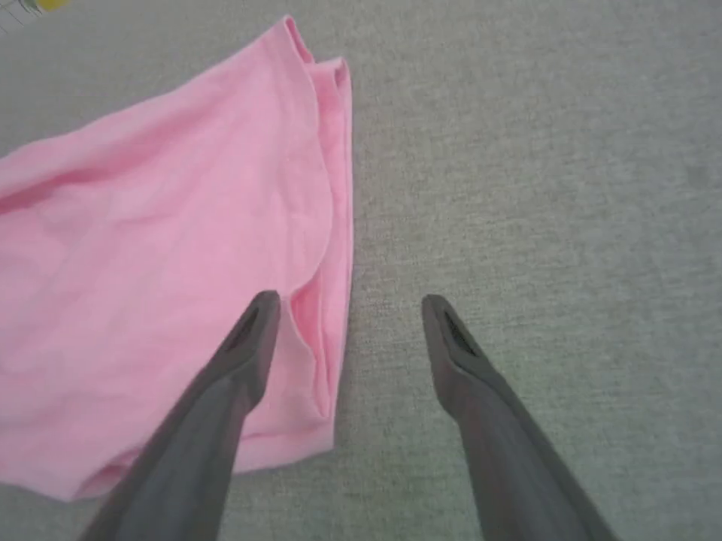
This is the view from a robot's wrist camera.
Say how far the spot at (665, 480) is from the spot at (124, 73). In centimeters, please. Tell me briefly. About 30.5 centimeters.
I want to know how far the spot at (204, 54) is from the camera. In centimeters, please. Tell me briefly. About 20.0 centimeters.
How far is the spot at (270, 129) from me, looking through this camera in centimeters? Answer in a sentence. I'd say 15.5 centimeters.
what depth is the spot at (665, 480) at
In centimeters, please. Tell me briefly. Estimated at 9.9 centimeters.
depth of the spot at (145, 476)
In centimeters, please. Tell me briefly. Roughly 5.6 centimeters.
